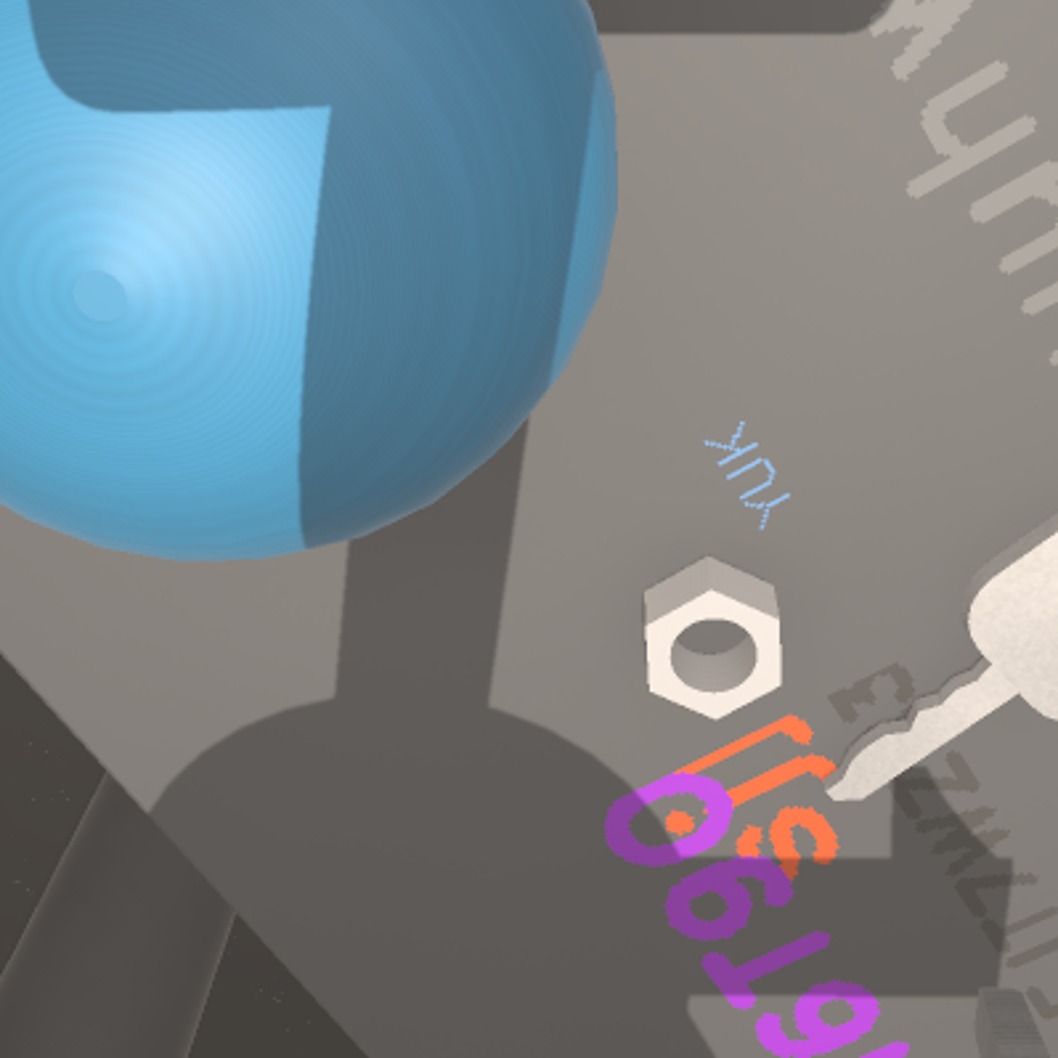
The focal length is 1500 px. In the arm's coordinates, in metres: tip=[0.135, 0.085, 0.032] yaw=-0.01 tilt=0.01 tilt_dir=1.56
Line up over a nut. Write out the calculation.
Nut: at (722, 669)
Going straight down, the gripper lands at: (475, 709)
Error right in the picture ≈ 0.032 m
Error up in the picture ≈ 0.008 m
Picture right, in the arm's axes = (cos(yaw), sin(yaw)) = (cos(-0.01), sin(-0.01)) = (1.000, -0.010)
Picture up, in the arm's axes = (-sin(yaw), cos(yaw)) = (0.010, 1.000)
Move = error right * picture right + error up * picture up = 0.032 * (1.000, -0.010) + 0.008 * (0.010, 1.000) = (0.032, 0.008) m
Goal = tip + move = (0.135, 0.085) + (0.032, 0.008) = (0.167, 0.093) m
Distance to move = sqrt(0.032^2 + 0.008^2) = 0.033 m
Lined up to begin with (within 0.02 m)? 0.033 >= 0.02, so no
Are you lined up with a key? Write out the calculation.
Key: at (1054, 635)
Going straight down, the gripper lands at: (475, 709)
Error right in the picture ≈ 0.073 m
Error up in the picture ≈ 0.014 m
Picture right, in the arm's axes = (cos(yaw), sin(yaw)) = (cos(-0.01), sin(-0.01)) = (1.000, -0.010)
Picture up, in the arm's axes = (-sin(yaw), cos(yaw)) = (0.010, 1.000)
Move = error right * picture right + error up * picture up = 0.073 * (1.000, -0.010) + 0.014 * (0.010, 1.000) = (0.073, 0.013) m
Goal = tip + move = (0.135, 0.085) + (0.073, 0.013) = (0.208, 0.098) m
Distance to move = sqrt(0.073^2 + 0.013^2) = 0.074 m
Lined up (within 0.02 m)? 0.074 >= 0.02, so no
